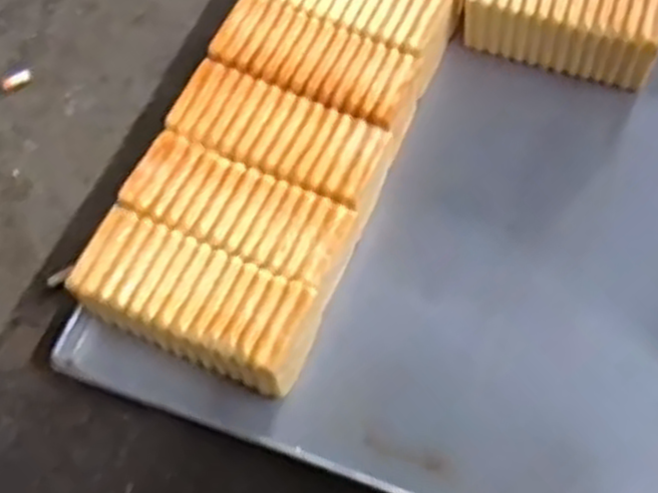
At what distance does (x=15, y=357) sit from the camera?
0.726 metres

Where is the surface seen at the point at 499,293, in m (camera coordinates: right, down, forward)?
(0.162, 0.045, 0.731)

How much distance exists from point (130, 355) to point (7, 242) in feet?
0.629

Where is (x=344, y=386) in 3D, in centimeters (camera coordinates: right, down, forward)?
(1.6, 12.5, 69.8)

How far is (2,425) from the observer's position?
702mm

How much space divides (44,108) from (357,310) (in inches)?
15.22

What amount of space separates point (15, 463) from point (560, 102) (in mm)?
599

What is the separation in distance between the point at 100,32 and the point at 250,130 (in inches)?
10.21

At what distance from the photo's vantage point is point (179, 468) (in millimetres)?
669

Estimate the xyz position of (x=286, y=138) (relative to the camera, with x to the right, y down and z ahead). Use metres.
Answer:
(-0.035, -0.094, 0.705)

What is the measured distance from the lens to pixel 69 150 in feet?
2.692

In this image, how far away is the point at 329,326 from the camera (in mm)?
724

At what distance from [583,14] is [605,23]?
0.023 m

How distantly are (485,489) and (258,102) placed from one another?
394 mm

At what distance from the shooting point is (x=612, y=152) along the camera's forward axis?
0.746m

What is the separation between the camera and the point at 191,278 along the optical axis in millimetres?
651

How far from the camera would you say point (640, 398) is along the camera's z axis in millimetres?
672

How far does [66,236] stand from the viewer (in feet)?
2.525
